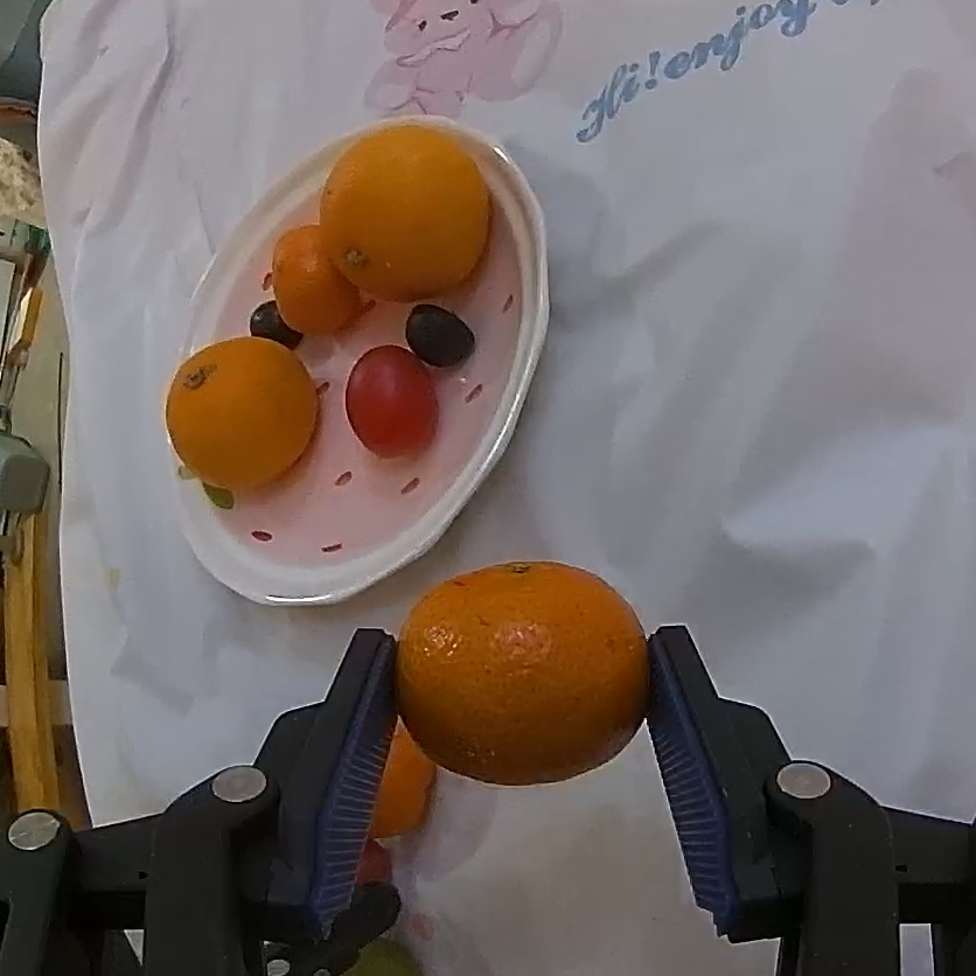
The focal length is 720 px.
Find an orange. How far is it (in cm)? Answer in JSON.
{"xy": [522, 674], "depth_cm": 10.1}
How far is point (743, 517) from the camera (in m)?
0.17
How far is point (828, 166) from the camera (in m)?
0.18
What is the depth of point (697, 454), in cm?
18.7
